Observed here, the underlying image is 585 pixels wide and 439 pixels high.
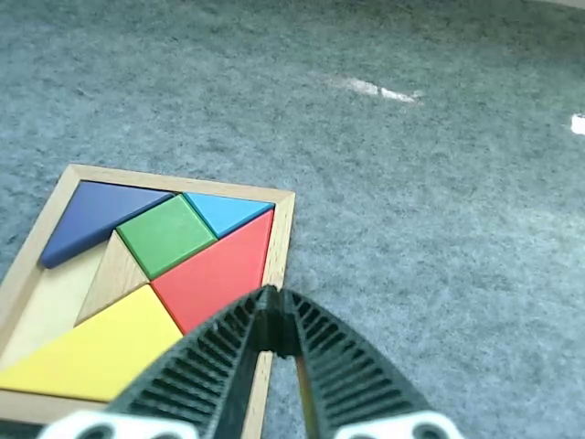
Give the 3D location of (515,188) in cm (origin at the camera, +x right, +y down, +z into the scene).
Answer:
(12.2, -1.8, 23.8)

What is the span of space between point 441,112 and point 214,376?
0.239m

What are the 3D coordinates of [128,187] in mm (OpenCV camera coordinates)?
(-89, -17, 212)

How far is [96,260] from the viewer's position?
0.636 feet

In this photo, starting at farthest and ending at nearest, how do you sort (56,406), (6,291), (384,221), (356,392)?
(384,221) → (6,291) → (56,406) → (356,392)

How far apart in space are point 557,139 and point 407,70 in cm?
10.8

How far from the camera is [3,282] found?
187mm

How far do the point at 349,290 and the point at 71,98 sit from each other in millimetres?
208

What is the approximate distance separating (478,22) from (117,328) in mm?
346

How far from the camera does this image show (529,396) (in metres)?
0.173

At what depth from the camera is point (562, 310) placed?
7.74 inches

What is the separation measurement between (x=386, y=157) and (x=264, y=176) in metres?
0.074

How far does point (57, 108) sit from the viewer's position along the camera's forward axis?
0.251m

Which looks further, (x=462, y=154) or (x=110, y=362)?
(x=462, y=154)

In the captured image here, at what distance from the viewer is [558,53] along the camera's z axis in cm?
32.1

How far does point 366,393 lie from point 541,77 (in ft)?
1.006

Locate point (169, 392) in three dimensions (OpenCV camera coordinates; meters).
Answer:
(-0.026, 0.033, 0.080)

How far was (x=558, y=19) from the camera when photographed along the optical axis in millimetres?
352

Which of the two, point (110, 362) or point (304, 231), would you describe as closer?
point (110, 362)

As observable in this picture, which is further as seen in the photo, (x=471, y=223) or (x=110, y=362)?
(x=471, y=223)

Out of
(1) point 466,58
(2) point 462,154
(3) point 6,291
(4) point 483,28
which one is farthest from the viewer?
(4) point 483,28

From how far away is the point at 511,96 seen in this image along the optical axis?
0.286 metres

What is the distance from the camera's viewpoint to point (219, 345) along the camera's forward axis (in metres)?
0.096
